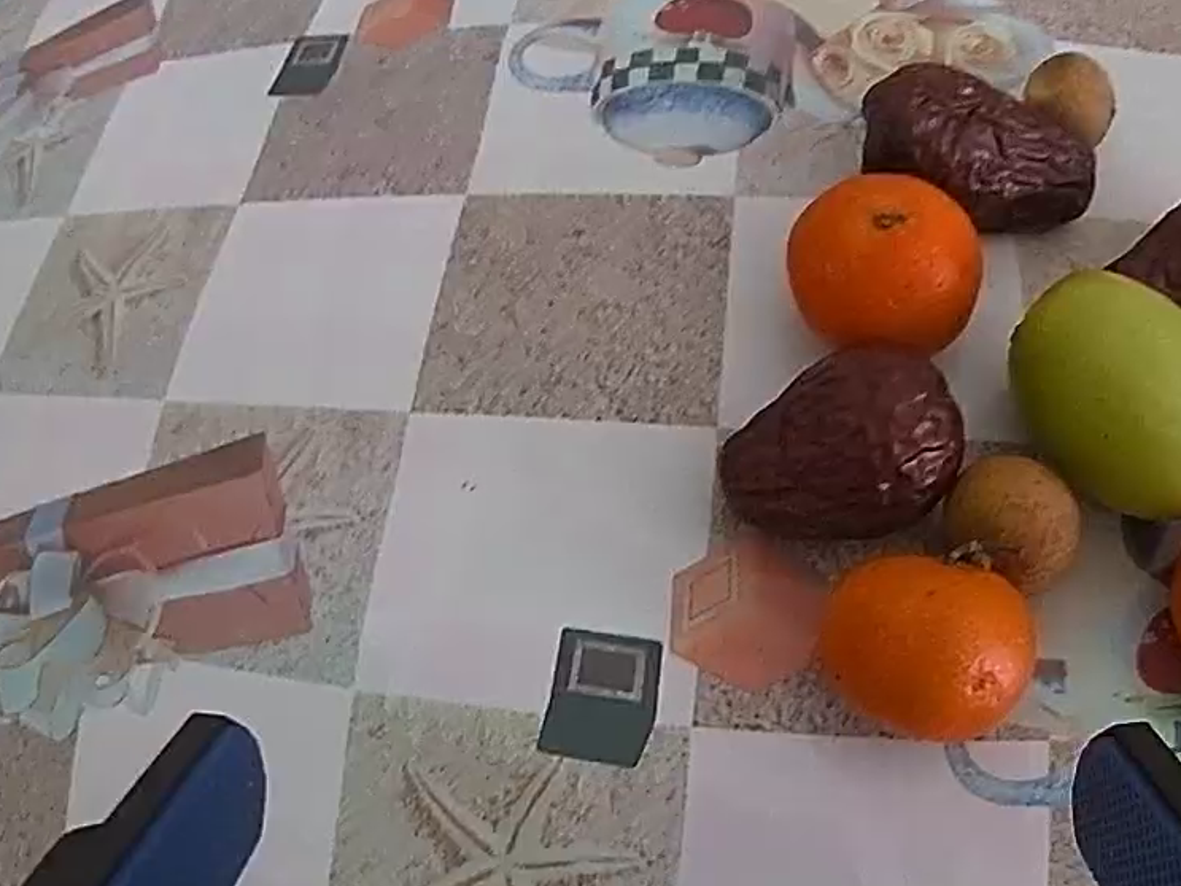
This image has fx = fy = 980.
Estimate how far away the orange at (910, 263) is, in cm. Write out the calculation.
True span ≈ 3.8 cm
Edges: (788, 252), (981, 270)
Span in the image = √((981 - 788)² + (270 - 252)²) = 194 px
Depth = focal length · true span / span in the image = 980 · 3.8 / 194 = 19.2 cm
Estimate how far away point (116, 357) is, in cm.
22.3
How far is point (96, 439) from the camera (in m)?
0.212
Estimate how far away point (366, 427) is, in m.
0.206
